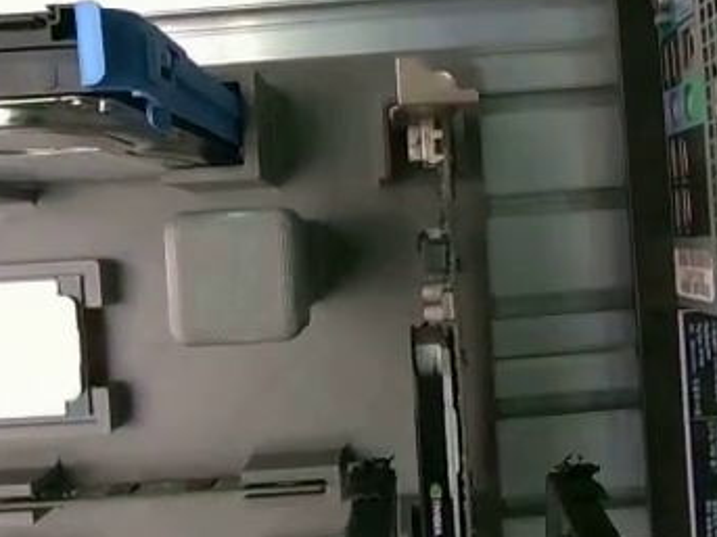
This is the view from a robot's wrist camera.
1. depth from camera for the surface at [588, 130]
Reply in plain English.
From the viewpoint of this photo, the surface at [588, 130] is 0.313 m away.
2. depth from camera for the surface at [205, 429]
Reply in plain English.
From the viewpoint of this photo, the surface at [205, 429] is 0.322 m away.
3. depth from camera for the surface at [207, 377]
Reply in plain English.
From the viewpoint of this photo, the surface at [207, 377] is 0.321 m away.
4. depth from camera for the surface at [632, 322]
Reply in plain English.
From the viewpoint of this photo, the surface at [632, 322] is 0.315 m away.
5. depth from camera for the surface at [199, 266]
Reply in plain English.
From the viewpoint of this photo, the surface at [199, 266] is 0.178 m away.
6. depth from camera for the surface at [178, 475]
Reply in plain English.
From the viewpoint of this photo, the surface at [178, 475] is 0.323 m away.
